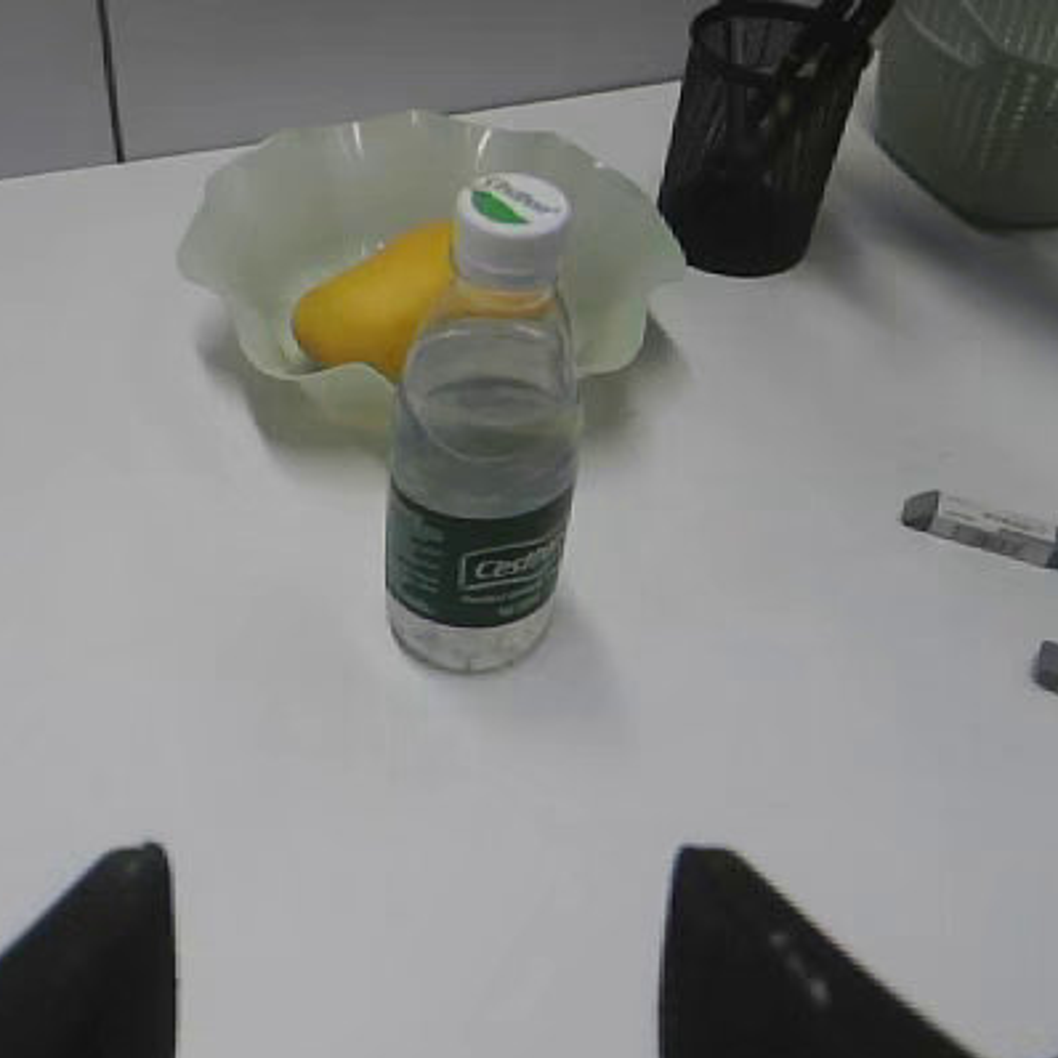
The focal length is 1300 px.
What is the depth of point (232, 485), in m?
0.522
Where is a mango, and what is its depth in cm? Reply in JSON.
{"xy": [360, 317], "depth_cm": 53.3}
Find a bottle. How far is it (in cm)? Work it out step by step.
Position in the image: (487, 397)
Edge pixels: (396, 417), (577, 428)
Apparent size = √((577 − 396)² + (428 − 417)²) = 181 px
Real size ≈ 5.5 cm
Distance = focal length × real size / apparent size = 1300 × 5.5 / 181 = 39.5 cm
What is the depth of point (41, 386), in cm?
56.0
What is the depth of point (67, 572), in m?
0.485
